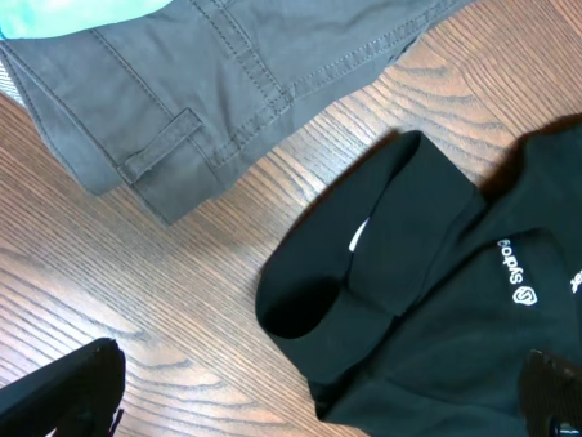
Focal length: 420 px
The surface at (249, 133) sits 227 millimeters from the camera.
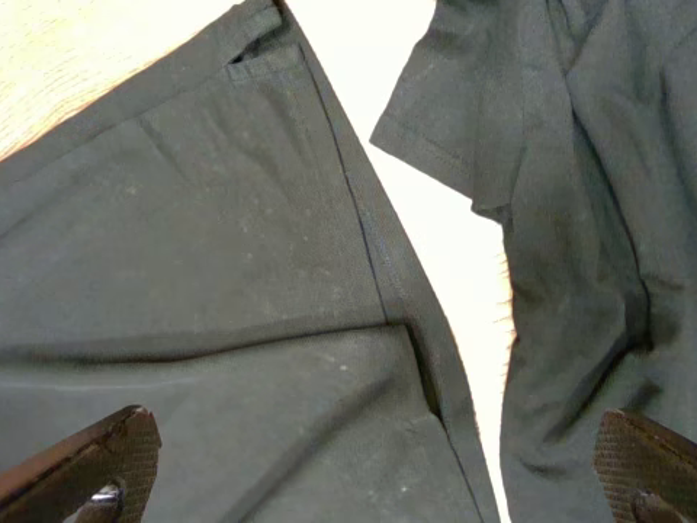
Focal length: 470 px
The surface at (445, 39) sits 236 millimeters from the camera.
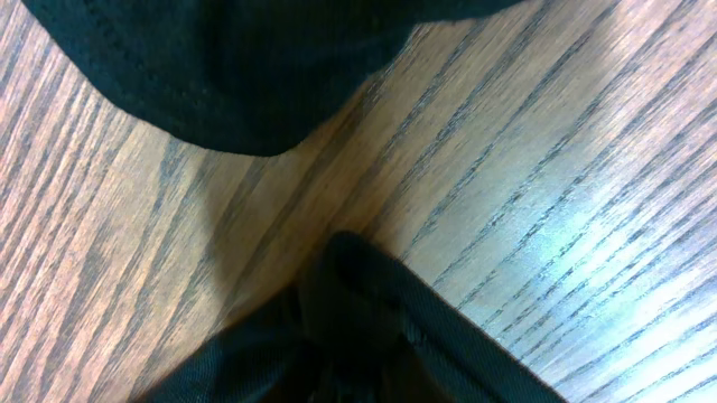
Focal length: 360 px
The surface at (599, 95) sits 76 millimeters from the camera.
